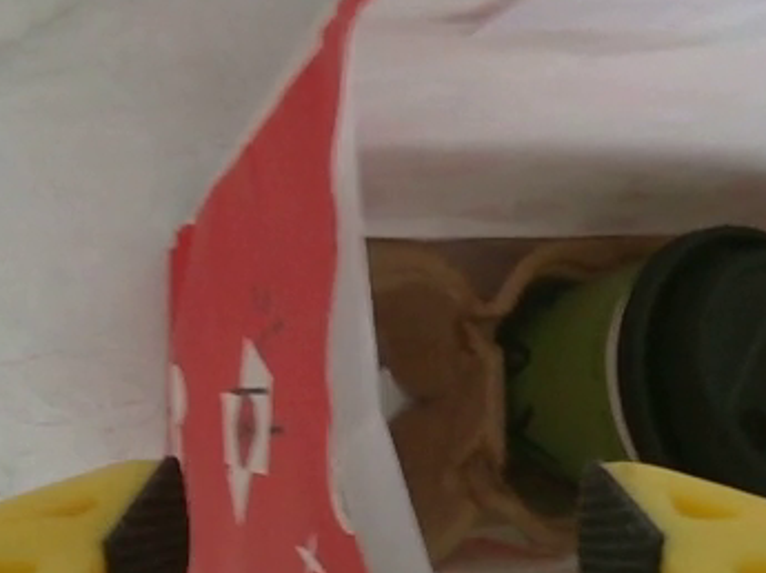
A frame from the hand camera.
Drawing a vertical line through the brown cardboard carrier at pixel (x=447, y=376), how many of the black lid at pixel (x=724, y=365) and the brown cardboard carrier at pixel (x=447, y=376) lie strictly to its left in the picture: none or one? none
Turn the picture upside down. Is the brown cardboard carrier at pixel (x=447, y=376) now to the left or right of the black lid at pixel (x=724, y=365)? right
